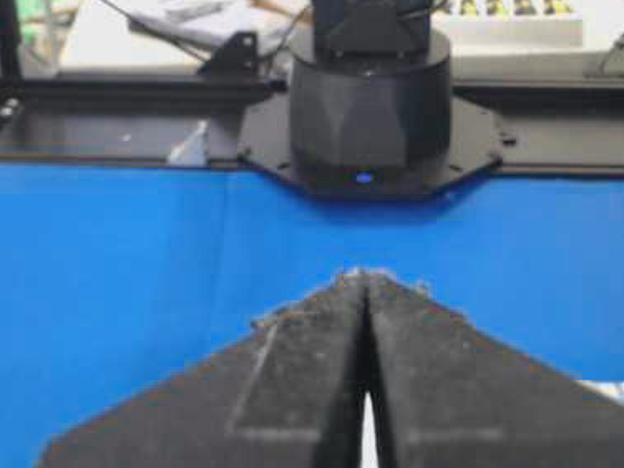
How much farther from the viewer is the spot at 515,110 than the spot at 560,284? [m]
0.252 m

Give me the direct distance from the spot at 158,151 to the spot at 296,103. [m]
0.124 m

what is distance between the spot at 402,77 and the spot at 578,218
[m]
0.162 m

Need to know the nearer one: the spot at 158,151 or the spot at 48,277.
the spot at 48,277

